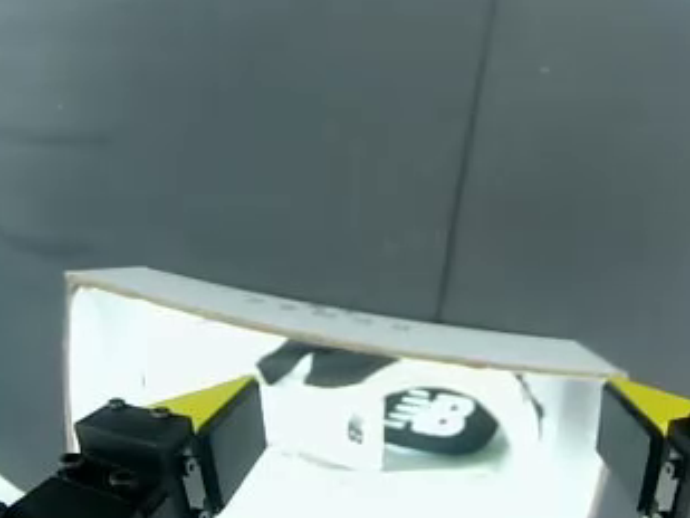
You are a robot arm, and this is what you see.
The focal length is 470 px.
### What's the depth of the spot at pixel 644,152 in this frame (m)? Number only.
0.318

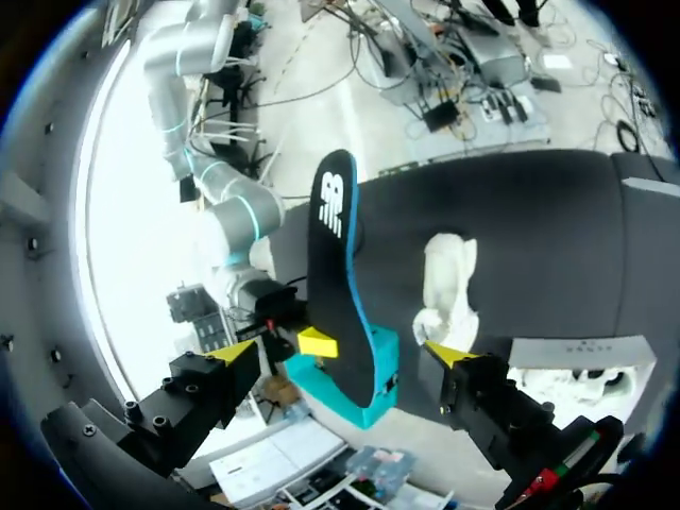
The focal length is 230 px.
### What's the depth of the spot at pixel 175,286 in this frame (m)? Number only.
2.292

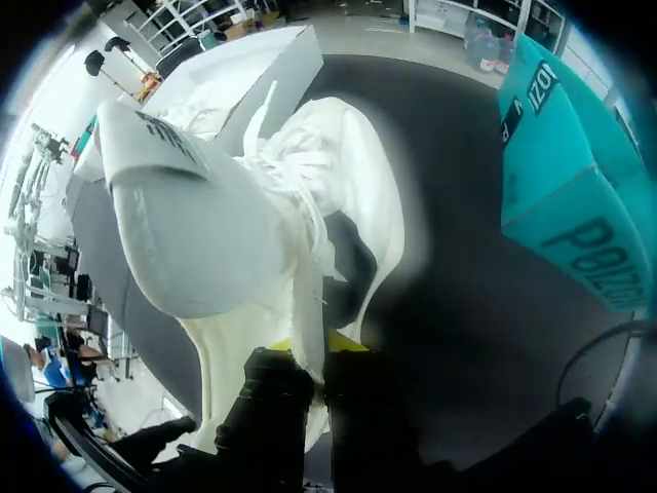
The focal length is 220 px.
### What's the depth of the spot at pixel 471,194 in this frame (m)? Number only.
0.204

